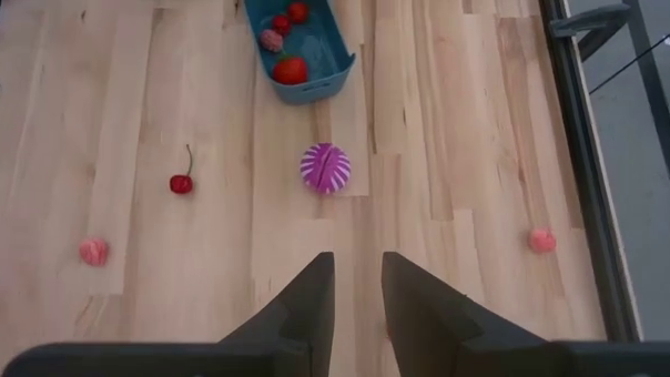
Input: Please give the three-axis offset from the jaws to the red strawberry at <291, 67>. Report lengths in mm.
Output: Left by 55 mm, then up by 58 mm, then forward by 353 mm.
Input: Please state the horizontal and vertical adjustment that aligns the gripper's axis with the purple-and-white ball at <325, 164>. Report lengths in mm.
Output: Left by 15 mm, then down by 42 mm.
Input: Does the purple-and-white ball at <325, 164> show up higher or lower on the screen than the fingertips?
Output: Higher.
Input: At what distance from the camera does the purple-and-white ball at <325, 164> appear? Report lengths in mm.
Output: Approx. 388 mm.
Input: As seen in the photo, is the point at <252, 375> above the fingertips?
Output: No.
